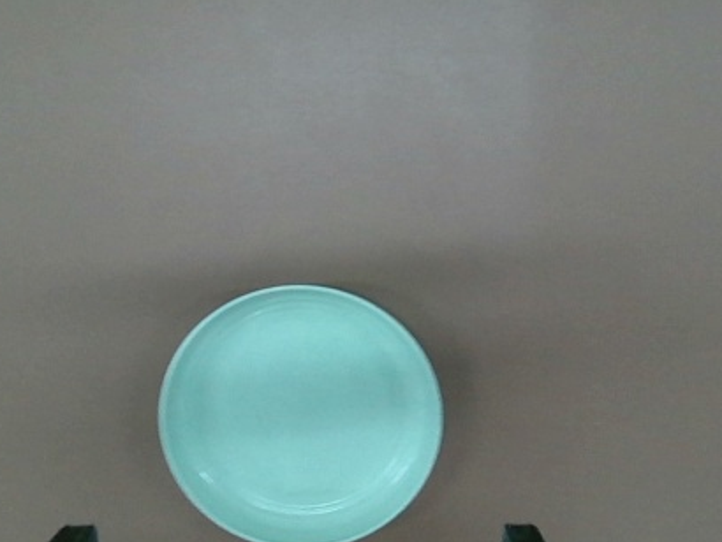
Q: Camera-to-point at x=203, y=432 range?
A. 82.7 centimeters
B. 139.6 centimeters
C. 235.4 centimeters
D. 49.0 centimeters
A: D
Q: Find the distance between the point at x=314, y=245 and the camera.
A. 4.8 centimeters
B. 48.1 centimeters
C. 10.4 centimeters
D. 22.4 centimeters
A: B
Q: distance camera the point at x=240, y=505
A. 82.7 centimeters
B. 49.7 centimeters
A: B
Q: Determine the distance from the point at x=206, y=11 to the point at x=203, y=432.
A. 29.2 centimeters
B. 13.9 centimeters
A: A
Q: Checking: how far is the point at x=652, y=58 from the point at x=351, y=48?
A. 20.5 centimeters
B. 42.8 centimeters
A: A
